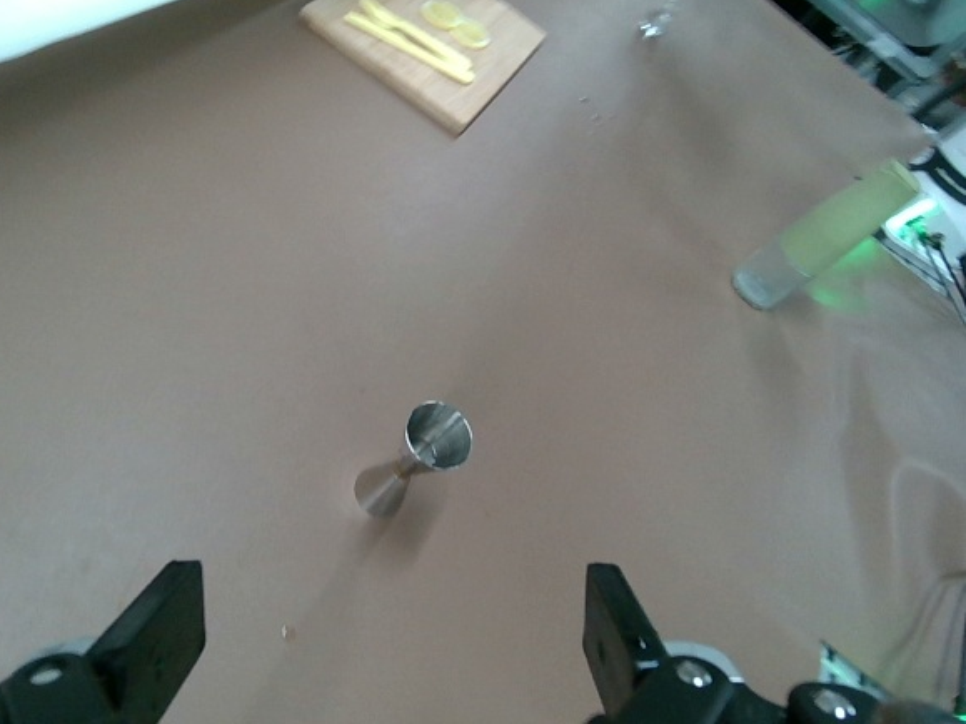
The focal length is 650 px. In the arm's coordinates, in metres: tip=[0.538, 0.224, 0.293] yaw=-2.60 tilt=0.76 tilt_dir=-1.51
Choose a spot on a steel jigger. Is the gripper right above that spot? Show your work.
Steel jigger: at (417, 459)
Going straight down, the gripper lands at: (230, 672)
Gap right in the picture ≈ 0.084 m
Gap up in the picture ≈ 0.115 m
Picture right, in the arm's axes = (cos(yaw), sin(yaw)) = (cos(-2.60), sin(-2.60)) = (-0.857, -0.516)
Picture up, in the arm's axes = (-sin(yaw), cos(yaw)) = (0.516, -0.857)
Move = gap right × picture right + gap up × picture up = 0.084 × (-0.857, -0.516) + 0.115 × (0.516, -0.857) = (-0.013, -0.142) m
New position = tip + move = (0.538, 0.224) + (-0.013, -0.142) = (0.525, 0.082) m
Distance to move = √((-0.013)² + (-0.142)²) = 0.143 m
Lined up (within 0.02 m)? 0.143 ≥ 0.02, so no
